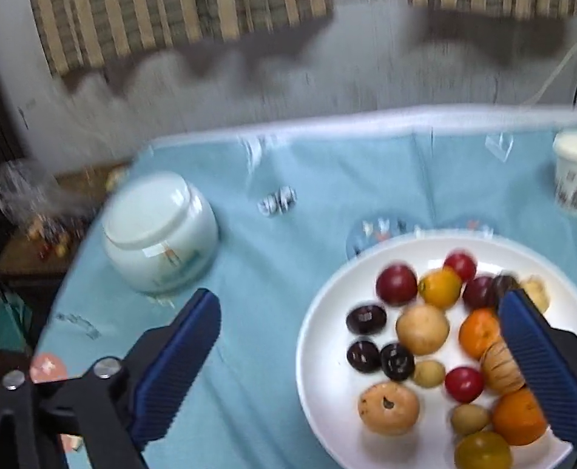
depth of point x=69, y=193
37.4 inches

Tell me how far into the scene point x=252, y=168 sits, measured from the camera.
20.8 inches

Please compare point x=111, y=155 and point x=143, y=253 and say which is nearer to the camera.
point x=143, y=253

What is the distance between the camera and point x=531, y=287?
10.7 inches

